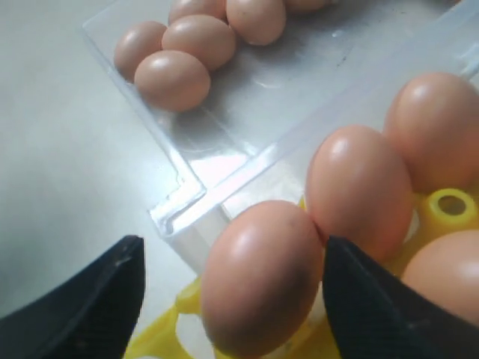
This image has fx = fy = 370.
measured fingertip distance to the seated egg at (258, 277):
0.3 inches
